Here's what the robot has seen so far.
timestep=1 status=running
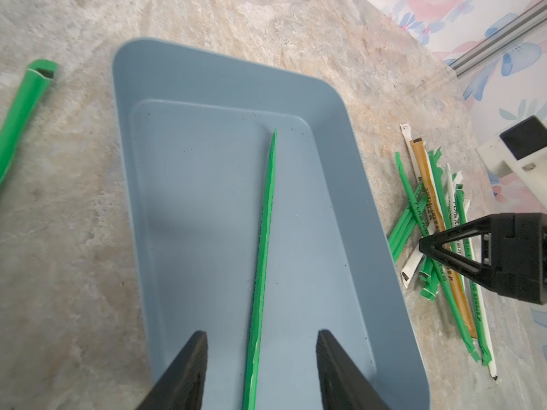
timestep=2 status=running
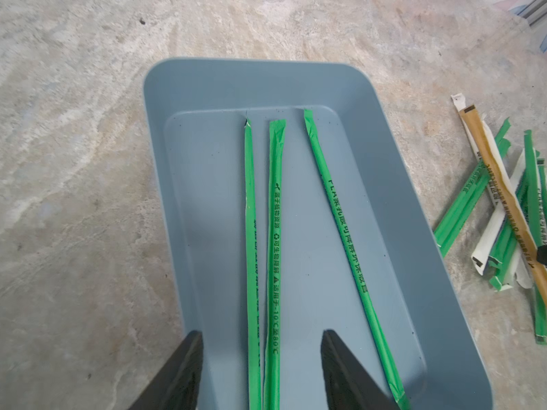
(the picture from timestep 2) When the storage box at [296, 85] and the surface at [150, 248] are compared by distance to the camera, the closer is the surface at [150, 248].
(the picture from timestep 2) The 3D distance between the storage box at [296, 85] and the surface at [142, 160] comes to five inches.
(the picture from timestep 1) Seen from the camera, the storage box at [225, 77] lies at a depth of seven inches.
